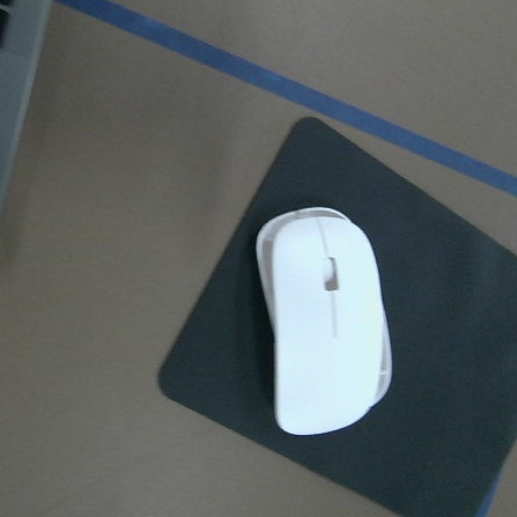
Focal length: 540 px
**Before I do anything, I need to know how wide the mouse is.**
0.060 meters

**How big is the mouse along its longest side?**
0.116 meters

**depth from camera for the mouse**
0.265 meters

